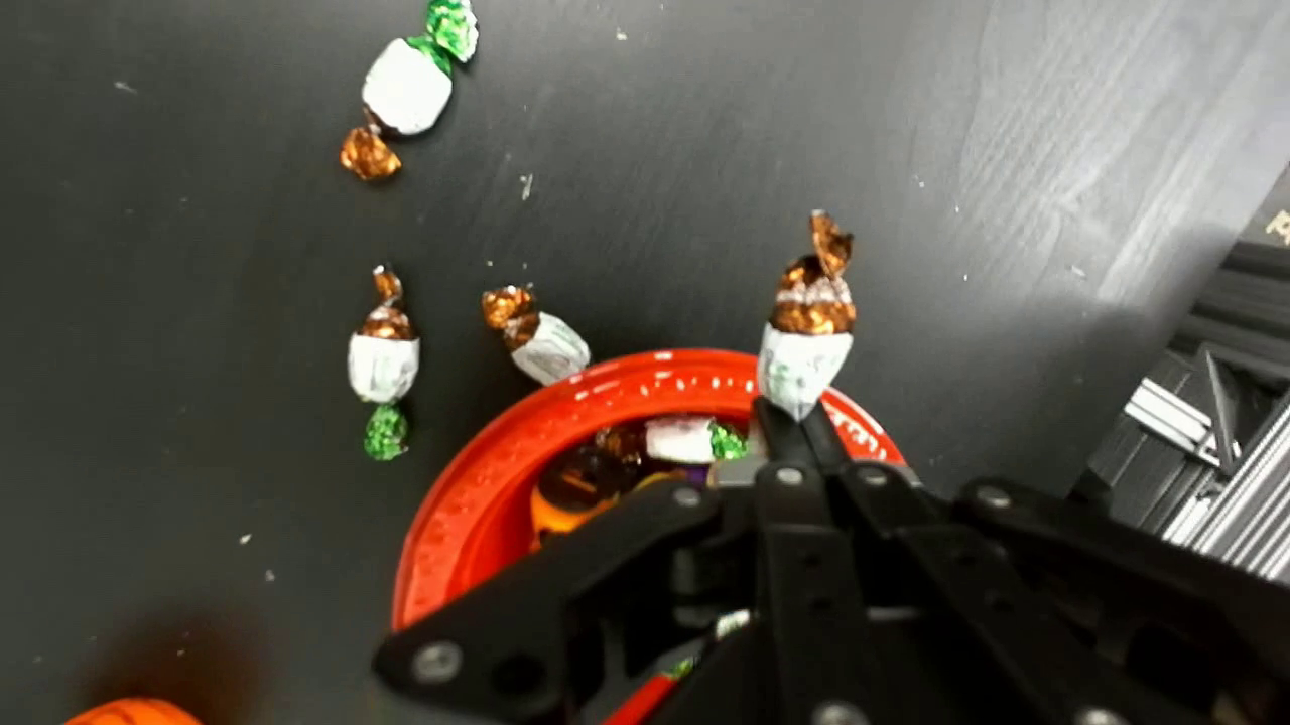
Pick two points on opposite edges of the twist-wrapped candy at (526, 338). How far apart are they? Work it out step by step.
Actual span ≈ 1.8 cm
Edges: (512, 355), (549, 314)
Span in the image = sqrt((549 - 512)^2 + (355 - 314)^2) = 55 px
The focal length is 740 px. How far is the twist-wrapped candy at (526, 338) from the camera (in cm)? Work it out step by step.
Distance = focal length * actual span / span in the image = 740 * 1.8 / 55 = 24.2 cm
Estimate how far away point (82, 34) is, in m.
0.208
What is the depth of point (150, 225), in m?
0.226
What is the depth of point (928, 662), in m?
0.088
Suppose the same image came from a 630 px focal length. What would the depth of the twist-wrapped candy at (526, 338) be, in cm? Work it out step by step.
Distance = focal length * actual span / span in the image = 630 * 1.8 / 55 = 20.6 cm
